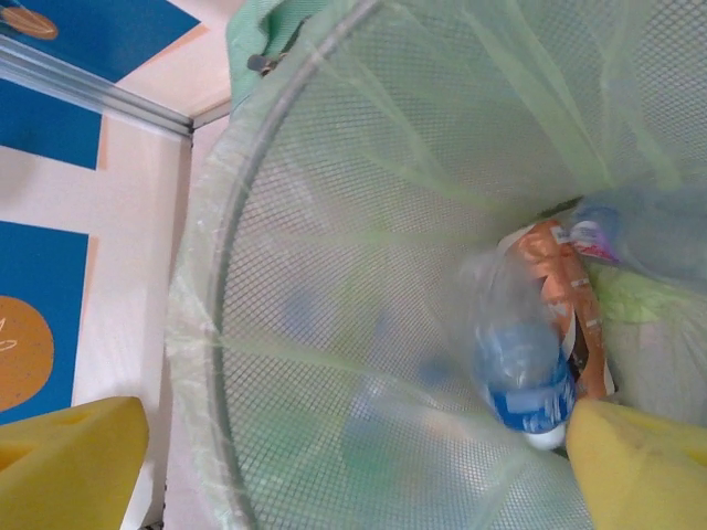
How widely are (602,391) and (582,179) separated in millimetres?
150

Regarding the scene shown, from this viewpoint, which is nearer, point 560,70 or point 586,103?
point 560,70

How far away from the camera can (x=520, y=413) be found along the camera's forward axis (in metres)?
0.31

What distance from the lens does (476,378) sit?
339 millimetres

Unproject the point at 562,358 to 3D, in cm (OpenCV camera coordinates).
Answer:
(15.0, 6.6, 30.5)

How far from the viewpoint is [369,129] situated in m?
0.22

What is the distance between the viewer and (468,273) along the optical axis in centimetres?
35.4

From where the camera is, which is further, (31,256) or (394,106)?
(31,256)

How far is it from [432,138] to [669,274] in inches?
7.99

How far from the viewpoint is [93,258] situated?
704 mm

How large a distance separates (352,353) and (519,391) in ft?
0.44

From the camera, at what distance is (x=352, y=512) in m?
0.20

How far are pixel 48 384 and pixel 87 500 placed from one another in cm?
71.2

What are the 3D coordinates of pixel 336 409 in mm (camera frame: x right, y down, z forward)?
(-8, 79, 238)

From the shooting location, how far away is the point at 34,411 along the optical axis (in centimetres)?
62.9

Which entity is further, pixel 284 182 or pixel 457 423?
pixel 457 423

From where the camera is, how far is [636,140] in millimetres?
233
